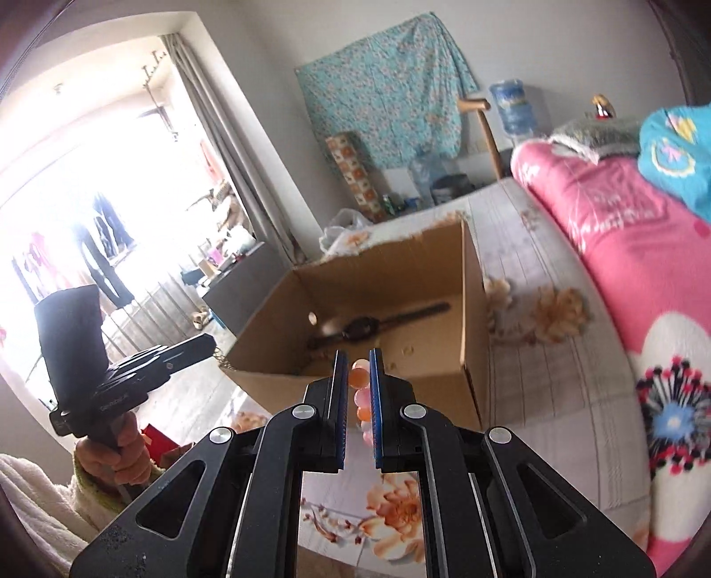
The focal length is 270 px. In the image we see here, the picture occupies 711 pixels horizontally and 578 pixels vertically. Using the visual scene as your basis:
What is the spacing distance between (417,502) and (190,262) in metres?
2.775

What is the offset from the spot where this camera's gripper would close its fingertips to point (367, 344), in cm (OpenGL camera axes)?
(0.5, -3.6, -24.7)

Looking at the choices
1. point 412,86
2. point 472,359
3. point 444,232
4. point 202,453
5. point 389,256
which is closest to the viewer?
point 202,453

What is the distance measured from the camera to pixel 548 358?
8.46 inches

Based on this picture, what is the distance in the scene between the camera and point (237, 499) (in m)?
0.053

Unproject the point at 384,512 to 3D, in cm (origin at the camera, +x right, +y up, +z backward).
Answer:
(1.9, -19.5, -18.4)

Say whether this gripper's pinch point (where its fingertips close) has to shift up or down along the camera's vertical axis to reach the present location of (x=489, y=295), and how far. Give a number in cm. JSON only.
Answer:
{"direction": "up", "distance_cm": 3.4}

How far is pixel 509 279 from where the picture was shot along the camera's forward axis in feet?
1.098

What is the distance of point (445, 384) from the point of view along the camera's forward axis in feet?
0.536

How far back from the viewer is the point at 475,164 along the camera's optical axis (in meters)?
1.761

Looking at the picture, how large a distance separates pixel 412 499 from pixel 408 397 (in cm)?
17.5

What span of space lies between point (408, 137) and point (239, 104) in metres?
1.276

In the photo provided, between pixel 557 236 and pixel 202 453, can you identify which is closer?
pixel 202 453

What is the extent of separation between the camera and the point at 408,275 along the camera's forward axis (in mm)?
373

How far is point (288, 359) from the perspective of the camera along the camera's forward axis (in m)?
0.400

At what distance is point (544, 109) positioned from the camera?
125.3cm

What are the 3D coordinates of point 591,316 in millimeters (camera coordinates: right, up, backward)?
(237, -24, -208)

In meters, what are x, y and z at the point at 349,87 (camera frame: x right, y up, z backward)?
(-0.100, 1.572, -1.653)

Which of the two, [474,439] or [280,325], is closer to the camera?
[474,439]

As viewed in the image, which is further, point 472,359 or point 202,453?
point 472,359

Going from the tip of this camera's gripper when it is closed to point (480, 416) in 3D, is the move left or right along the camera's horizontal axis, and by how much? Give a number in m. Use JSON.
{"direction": "right", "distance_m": 0.088}

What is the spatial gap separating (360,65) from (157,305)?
103.95 inches

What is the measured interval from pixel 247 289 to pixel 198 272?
1.728 ft

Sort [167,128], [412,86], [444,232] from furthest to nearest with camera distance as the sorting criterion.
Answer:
1. [167,128]
2. [412,86]
3. [444,232]

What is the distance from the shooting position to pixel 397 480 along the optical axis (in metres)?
0.206

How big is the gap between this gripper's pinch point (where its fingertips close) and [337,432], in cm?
5.8

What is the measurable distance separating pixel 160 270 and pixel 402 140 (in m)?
2.395
